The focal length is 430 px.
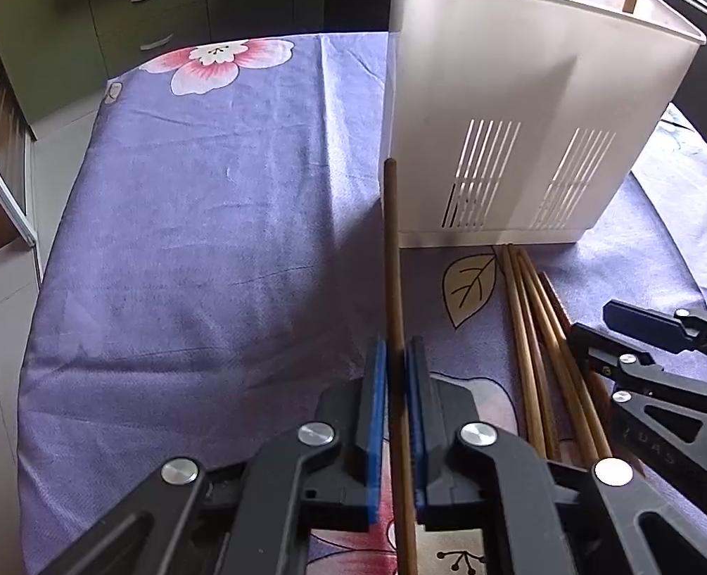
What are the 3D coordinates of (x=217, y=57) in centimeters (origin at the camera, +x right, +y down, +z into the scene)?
(-13.9, -22.2, 36.9)

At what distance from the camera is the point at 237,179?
0.275 m

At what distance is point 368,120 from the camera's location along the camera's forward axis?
1.019 ft

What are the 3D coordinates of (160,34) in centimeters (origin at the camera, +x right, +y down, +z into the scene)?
(-79.9, -97.4, 138.9)

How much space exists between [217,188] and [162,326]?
0.102 m

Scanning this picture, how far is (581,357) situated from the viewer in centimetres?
20.1

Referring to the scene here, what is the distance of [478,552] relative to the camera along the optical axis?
0.160 metres

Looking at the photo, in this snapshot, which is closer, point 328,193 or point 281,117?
point 328,193

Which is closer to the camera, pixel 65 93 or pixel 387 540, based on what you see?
pixel 387 540

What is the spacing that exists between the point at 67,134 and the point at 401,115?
1.769 m

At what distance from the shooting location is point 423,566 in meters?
0.157

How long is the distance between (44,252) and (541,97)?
1.407m

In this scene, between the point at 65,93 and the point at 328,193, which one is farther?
the point at 65,93

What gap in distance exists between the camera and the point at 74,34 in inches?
45.14

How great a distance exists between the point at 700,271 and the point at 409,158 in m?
0.238

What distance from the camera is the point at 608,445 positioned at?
18.0 centimetres

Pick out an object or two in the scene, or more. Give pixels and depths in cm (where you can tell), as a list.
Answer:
- purple flowered tablecloth (201,219): 25.6 cm
- single brown chopstick (395,262)
- white slotted utensil holder (532,93): 15.1 cm

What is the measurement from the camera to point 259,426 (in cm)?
19.1
